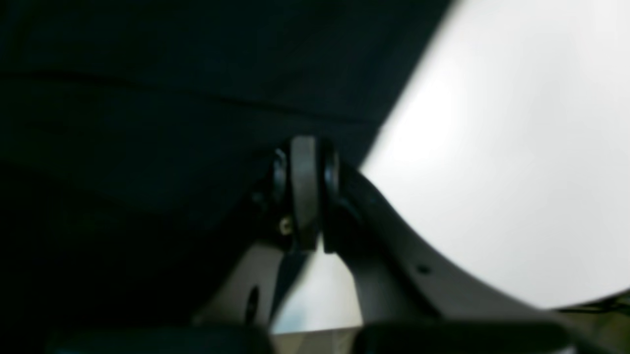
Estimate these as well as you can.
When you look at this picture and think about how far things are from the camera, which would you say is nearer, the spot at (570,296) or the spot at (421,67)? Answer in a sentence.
Pretty sure it's the spot at (421,67).
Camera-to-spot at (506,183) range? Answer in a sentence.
The depth is 5.9 in.
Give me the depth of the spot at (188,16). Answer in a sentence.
Its depth is about 4.5 in.
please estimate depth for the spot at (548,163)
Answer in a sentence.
It's about 6.1 in away.
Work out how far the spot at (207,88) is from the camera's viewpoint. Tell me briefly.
Looks like 4.8 in.
